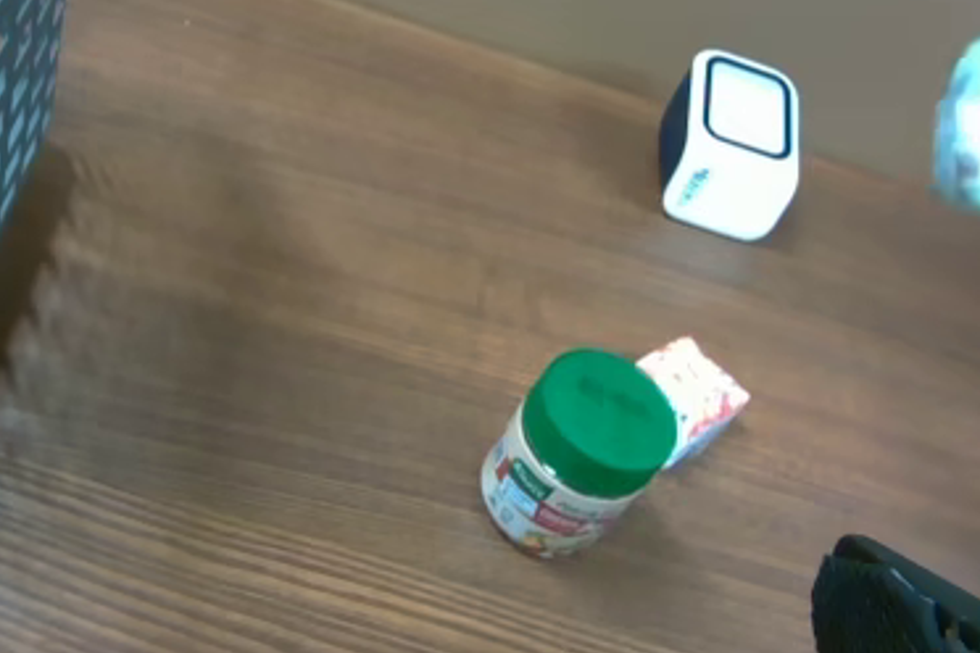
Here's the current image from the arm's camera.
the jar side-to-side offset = 80mm right.
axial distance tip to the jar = 221mm.
